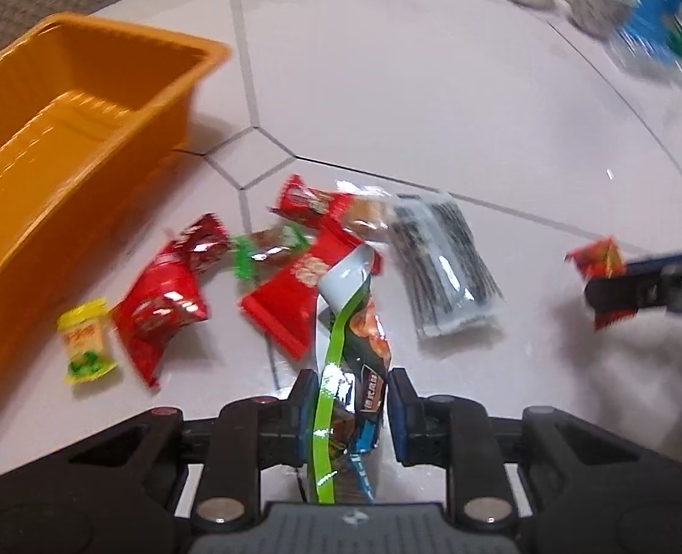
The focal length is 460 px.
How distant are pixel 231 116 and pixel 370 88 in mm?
114

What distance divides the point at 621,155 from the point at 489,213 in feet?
0.543

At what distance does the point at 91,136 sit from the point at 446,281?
0.920 ft

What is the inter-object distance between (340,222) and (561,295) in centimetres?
14.1

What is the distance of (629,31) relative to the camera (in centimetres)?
48.5

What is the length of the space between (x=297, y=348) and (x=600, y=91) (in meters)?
0.401

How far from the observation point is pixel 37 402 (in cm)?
20.2

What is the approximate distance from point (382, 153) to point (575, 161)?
0.519 ft

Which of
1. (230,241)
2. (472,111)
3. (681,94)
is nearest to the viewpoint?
(230,241)

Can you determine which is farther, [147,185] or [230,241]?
[147,185]

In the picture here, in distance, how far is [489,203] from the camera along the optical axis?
0.950 feet

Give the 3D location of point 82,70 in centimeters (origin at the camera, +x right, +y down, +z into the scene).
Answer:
(-22.3, -17.5, 31.6)

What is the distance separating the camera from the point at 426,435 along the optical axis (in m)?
0.098

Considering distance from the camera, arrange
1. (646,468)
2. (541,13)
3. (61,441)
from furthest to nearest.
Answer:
(541,13), (61,441), (646,468)

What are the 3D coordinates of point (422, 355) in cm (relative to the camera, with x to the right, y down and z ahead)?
(4.2, 4.1, 23.1)

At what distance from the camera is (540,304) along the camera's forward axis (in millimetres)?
251

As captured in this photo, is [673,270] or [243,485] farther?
[673,270]

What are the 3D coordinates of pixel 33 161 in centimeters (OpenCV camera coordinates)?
(-24.1, -8.9, 28.9)

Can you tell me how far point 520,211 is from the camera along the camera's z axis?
28.8 centimetres

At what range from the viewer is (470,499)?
0.206 feet

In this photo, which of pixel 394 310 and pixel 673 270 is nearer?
pixel 673 270

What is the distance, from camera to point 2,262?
16.6 cm

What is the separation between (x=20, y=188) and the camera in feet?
0.898
